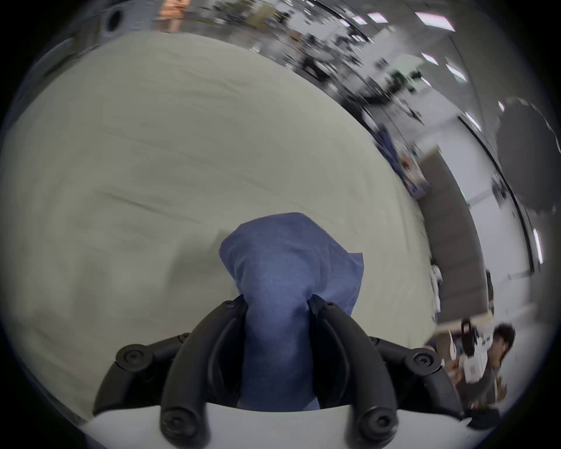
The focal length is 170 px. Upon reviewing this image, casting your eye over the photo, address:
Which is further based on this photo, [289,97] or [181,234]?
[289,97]

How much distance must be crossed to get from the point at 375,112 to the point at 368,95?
1462 millimetres

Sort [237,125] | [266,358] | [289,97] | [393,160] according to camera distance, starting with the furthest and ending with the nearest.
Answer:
[393,160] > [289,97] > [237,125] > [266,358]

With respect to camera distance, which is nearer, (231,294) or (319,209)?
(231,294)

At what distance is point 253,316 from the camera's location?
85 mm

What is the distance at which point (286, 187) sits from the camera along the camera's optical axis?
0.243 m

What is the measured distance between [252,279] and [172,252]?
0.094 meters

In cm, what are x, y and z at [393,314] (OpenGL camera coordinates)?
(26.8, -21.2, -29.8)

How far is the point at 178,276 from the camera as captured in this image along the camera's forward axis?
131 mm

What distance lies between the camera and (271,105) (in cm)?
31.5

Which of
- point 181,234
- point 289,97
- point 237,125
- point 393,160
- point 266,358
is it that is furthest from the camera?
point 393,160

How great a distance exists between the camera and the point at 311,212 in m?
0.252

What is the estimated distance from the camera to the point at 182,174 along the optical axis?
16.4 centimetres

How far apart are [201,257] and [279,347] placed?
0.112m

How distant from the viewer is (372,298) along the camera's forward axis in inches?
10.60

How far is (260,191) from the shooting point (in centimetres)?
21.5

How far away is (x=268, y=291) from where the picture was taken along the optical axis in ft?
0.307

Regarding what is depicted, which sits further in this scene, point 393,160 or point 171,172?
point 393,160

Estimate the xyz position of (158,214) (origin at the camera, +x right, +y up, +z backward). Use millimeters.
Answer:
(-122, 11, -137)

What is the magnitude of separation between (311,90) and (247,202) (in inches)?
25.67

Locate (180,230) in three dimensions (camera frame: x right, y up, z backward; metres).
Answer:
(-0.099, -0.005, -0.145)

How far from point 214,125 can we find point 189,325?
10.24 inches

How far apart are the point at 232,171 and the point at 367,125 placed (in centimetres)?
260.8
